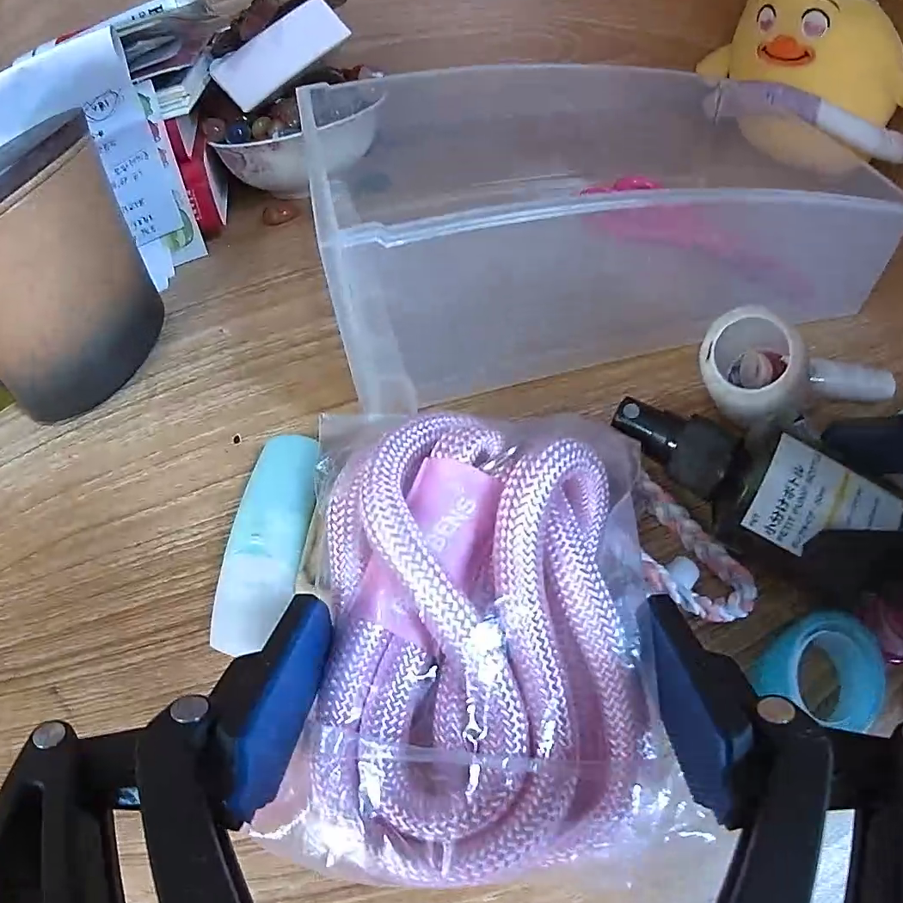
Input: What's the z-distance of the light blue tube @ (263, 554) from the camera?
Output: 137 mm
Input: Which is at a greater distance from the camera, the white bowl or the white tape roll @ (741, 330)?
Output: the white bowl
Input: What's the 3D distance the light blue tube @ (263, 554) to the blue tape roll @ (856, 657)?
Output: 172 mm
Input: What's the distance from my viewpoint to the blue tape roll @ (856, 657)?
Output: 118 mm
